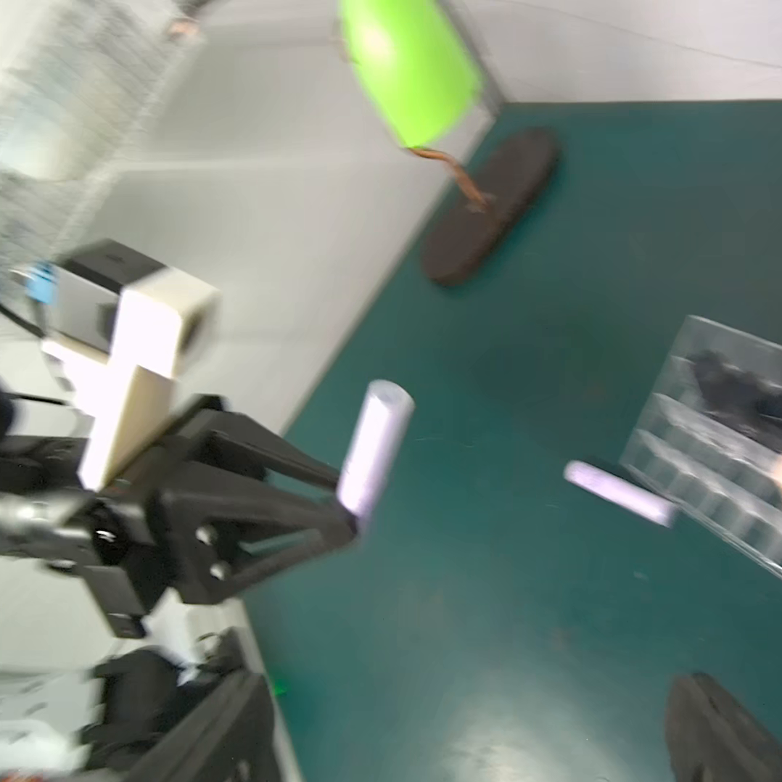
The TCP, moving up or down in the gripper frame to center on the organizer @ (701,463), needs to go 9.4 cm down.
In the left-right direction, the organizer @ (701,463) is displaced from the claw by 17.3 cm right.
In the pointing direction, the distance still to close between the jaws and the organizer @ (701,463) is 24.4 cm.
